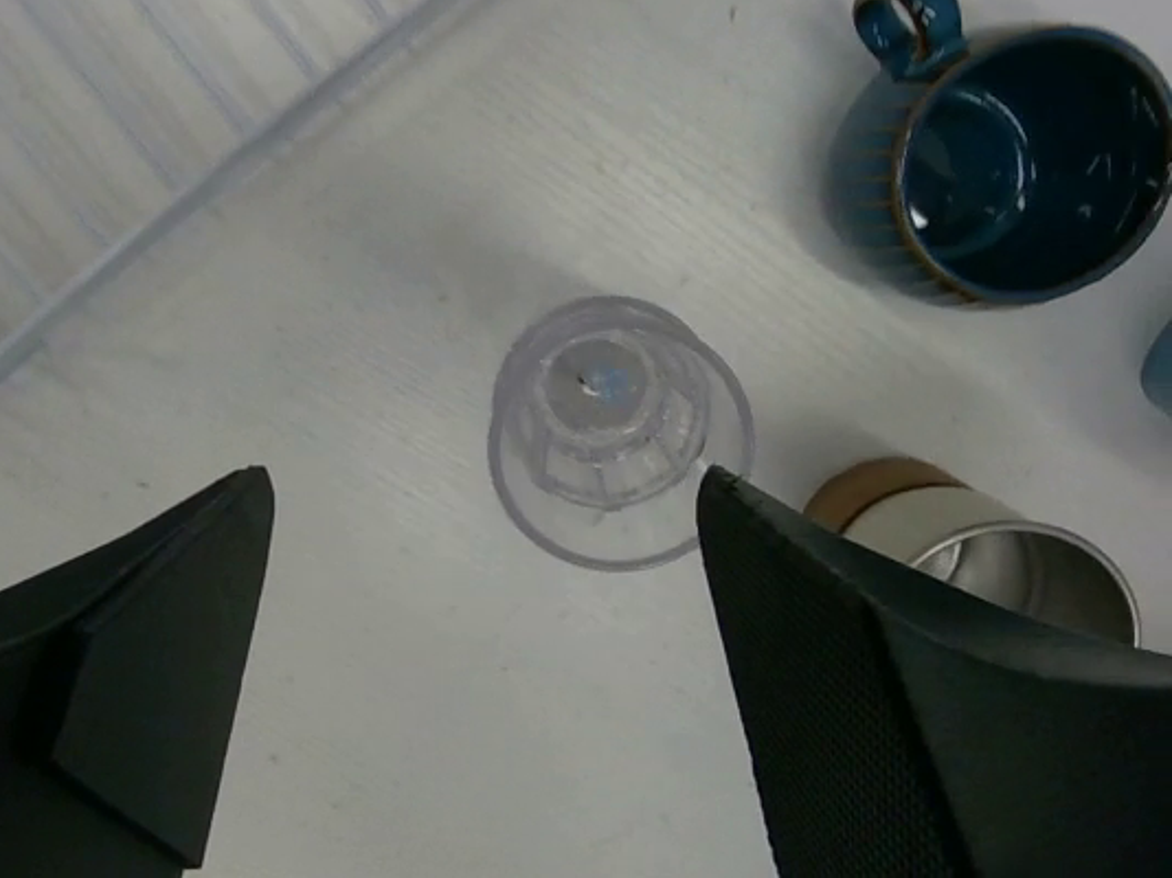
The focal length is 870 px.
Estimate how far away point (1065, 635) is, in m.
0.075
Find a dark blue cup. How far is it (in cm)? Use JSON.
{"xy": [999, 163], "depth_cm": 29.1}
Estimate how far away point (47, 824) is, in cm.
7.4
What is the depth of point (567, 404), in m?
0.316
